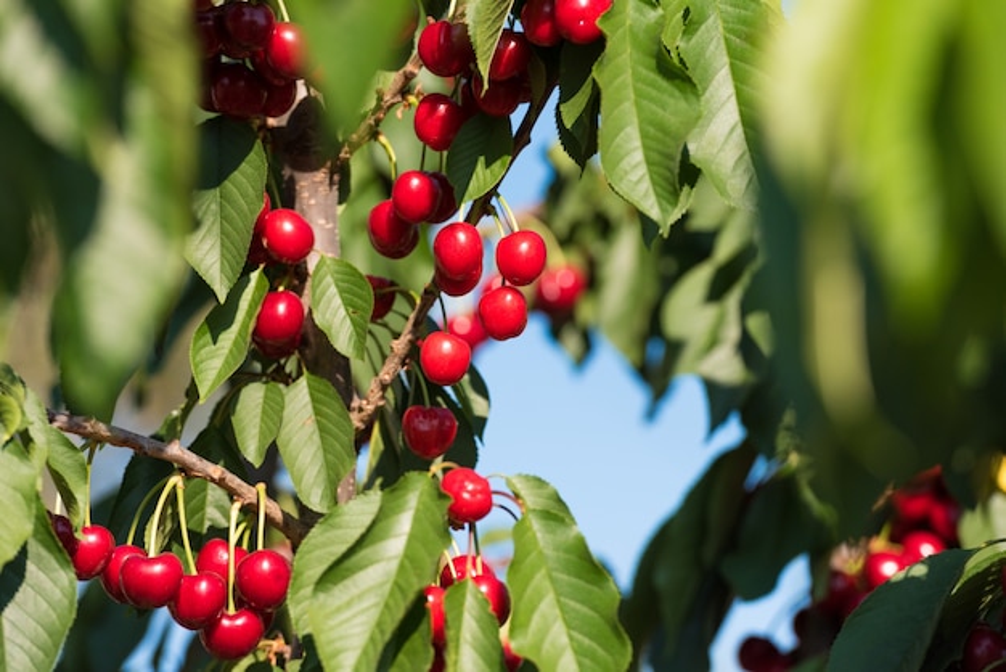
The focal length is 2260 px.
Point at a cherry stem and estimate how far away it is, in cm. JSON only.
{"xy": [232, 553], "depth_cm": 83.0}
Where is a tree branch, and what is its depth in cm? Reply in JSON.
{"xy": [184, 465], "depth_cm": 82.9}
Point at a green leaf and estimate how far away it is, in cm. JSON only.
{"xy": [225, 201], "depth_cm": 82.6}
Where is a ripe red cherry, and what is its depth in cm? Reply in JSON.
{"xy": [232, 634], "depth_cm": 83.4}
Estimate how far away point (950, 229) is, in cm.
44.0
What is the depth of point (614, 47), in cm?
76.5
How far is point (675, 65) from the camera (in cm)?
76.0
